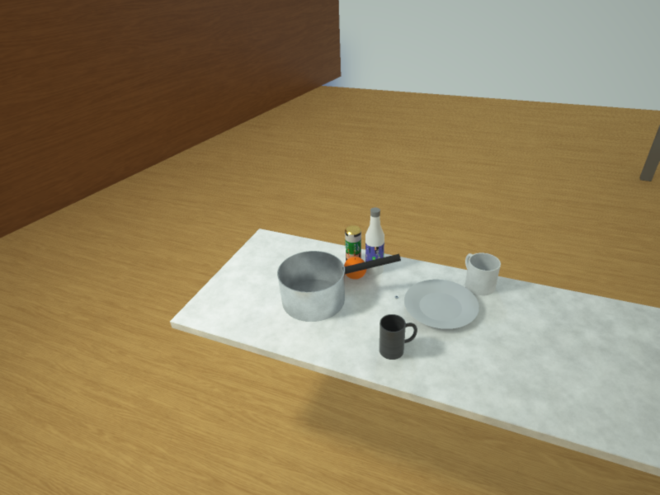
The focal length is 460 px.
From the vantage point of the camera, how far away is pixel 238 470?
5.778 feet

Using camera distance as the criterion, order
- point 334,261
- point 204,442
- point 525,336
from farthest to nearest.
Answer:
point 204,442, point 334,261, point 525,336

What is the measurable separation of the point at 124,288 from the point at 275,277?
159.2 cm

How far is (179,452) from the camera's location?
1834 millimetres

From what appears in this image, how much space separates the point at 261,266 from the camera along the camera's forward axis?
61.42 inches

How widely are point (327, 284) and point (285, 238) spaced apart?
12.60 inches

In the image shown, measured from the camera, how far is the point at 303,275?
4.819 ft

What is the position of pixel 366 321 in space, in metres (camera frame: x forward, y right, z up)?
(1.324, 0.107, -0.214)

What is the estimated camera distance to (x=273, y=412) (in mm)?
1968

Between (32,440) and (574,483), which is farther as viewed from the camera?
(32,440)

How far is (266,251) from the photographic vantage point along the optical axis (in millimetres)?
1635

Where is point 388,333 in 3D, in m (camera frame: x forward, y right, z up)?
(1.151, 0.147, -0.218)

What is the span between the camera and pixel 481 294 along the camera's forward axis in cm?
138.9

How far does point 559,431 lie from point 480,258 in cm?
55.3

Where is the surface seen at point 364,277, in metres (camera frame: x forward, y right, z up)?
(1.488, 0.112, -0.098)

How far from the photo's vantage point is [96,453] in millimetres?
1847

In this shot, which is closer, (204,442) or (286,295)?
(286,295)

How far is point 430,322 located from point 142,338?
1.67 metres

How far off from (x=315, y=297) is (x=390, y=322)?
21.9 cm

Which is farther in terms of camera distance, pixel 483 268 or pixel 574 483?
pixel 574 483

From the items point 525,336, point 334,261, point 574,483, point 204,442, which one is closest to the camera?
point 525,336

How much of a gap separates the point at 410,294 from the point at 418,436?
781 mm

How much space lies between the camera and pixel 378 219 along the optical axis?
139.0 centimetres
